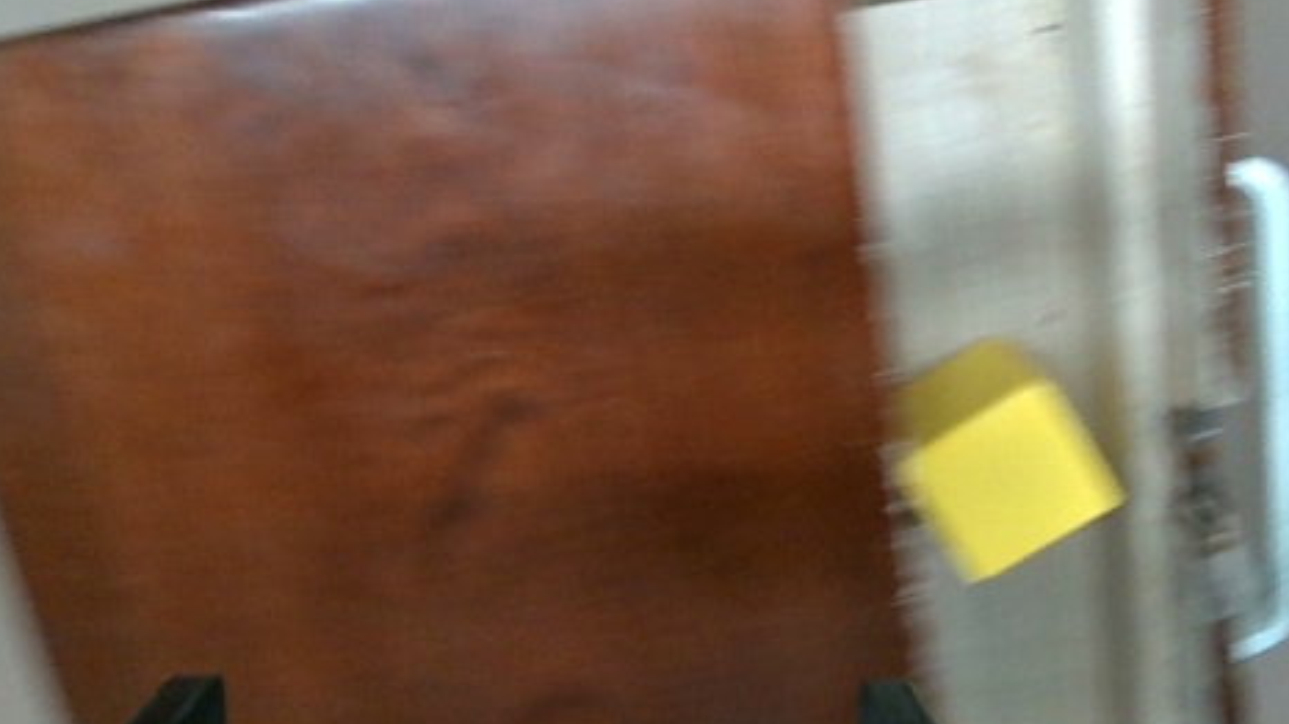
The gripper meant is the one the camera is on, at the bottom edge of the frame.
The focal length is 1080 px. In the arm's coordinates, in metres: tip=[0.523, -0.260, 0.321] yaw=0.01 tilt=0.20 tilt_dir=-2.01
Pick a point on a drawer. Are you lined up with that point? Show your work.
Drawer: pixel (1046, 153)
Spot straight below the gripper: (612, 412)
Offset right in the image ≈ 0.170 m
Offset up in the image ≈ 0.037 m
Image right, in the arm's axes = (cos(yaw), sin(yaw)) = (cos(0.01), sin(0.01)) = (1.000, 0.010)
Image up, in the arm's axes = (-sin(yaw), cos(yaw)) = (-0.010, 1.000)
Move = offset right × image right + offset up × image up = 0.170 × (1.000, 0.010) + 0.037 × (-0.010, 1.000) = (0.170, 0.039) m
New position = tip + move = (0.523, -0.260) + (0.170, 0.039) = (0.693, -0.221) m
Length of the move = √(0.170² + 0.039²) = 0.174 m
Lined up (within 0.02 m)? 0.174 ≥ 0.02, so no
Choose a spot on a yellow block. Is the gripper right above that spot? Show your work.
Yellow block: pixel (1005, 460)
Spot straight below the gripper: (612, 412)
Offset right in the image ≈ 0.127 m
Offset up in the image ≈ -0.049 m
Image right, in the arm's axes = (cos(yaw), sin(yaw)) = (cos(0.01), sin(0.01)) = (1.000, 0.010)
Image up, in the arm's axes = (-sin(yaw), cos(yaw)) = (-0.010, 1.000)
Move = offset right × image right + offset up × image up = 0.127 × (1.000, 0.010) + (-0.049) × (-0.010, 1.000) = (0.127, -0.048) m
New position = tip + move = (0.523, -0.260) + (0.127, -0.048) = (0.650, -0.308) m
Length of the move = √(0.127² + (-0.048)²) = 0.136 m
Lined up (within 0.02 m)? 0.136 ≥ 0.02, so no
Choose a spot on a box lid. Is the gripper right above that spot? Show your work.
Box lid: pixel (413, 426)
Spot straight below the gripper: (612, 412)
Offset right in the image ≈ -0.053 m
Offset up in the image ≈ -0.004 m
Image right, in the arm's axes = (cos(yaw), sin(yaw)) = (cos(0.01), sin(0.01)) = (1.000, 0.010)
Image up, in the arm's axes = (-sin(yaw), cos(yaw)) = (-0.010, 1.000)
Move = offset right × image right + offset up × image up = -0.053 × (1.000, 0.010) + (-0.004) × (-0.010, 1.000) = (-0.053, -0.005) m
New position = tip + move = (0.523, -0.260) + (-0.053, -0.005) = (0.470, -0.265) m
Length of the move = √((-0.053)² + (-0.005)²) = 0.053 m
Lined up (within 0.02 m)? 0.053 ≥ 0.02, so no
